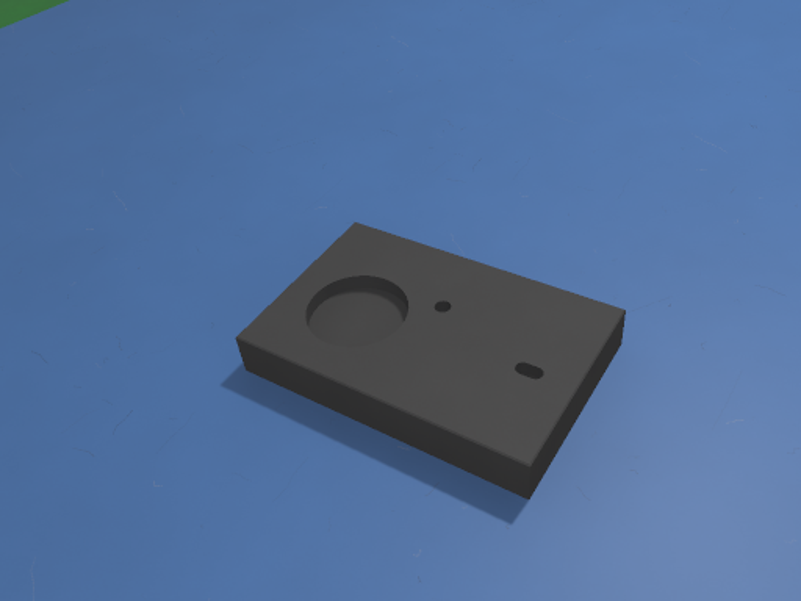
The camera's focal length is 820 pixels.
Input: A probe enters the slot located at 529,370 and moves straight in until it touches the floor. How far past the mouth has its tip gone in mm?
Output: 5
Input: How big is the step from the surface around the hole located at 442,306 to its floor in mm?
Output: 4
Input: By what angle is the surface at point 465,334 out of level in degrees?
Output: 0
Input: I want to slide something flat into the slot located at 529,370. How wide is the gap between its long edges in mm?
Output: 5
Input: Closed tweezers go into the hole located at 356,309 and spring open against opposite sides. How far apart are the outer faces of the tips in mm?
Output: 35
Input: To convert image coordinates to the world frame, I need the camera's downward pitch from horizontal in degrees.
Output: 42
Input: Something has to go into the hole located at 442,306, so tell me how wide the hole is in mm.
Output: 6
